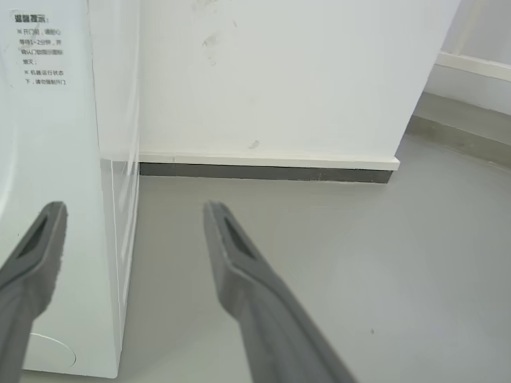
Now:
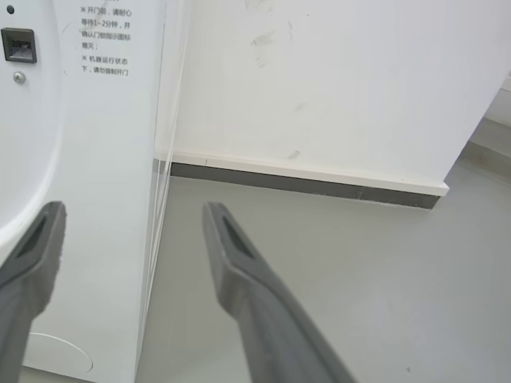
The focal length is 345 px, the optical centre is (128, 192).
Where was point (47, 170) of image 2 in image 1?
[8, 175]
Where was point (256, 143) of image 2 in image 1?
[218, 137]
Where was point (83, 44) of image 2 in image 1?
[24, 60]
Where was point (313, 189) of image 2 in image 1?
[276, 176]
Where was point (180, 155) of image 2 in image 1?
[147, 154]
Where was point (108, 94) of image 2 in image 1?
[51, 101]
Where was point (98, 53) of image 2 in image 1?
[37, 67]
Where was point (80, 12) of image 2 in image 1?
[18, 34]
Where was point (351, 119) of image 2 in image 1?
[302, 107]
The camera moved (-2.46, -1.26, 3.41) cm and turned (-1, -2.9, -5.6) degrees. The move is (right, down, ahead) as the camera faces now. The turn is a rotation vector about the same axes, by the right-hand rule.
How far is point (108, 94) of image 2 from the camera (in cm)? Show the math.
Same point in image 1: (51, 101)
Lens distortion: small
Without the rotation = (51, 101) rotated by (1, 2.9, 5.6) degrees = (78, 89)
Parallax in x = 78 - 108 = -30 px
Pixels from centre = 78 - 128 = -50 px
Depth = (focal length * move right - pixels from centre * move ahead) / parallax = (345 * (-2.46) - (-50) * 3.41) / (-30) = (-848.7 - (-170.5)) / (-30) = -678.2 / (-30) = 22.6 cm
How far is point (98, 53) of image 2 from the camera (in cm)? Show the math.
Same point in image 1: (37, 67)
Lens distortion: small
Without the rotation = (37, 67) rotated by (1, 2.9, 5.6) degrees = (68, 54)
Parallax in x = 68 - 98 = -30 px
Pixels from centre = 68 - 128 = -60 px
Depth = (focal length * move right - pixels from centre * move ahead) / parallax = (345 * (-2.46) - (-60) * 3.41) / (-30) = (-848.7 - (-204.6)) / (-30) = -644.1 / (-30) = 21.5 cm
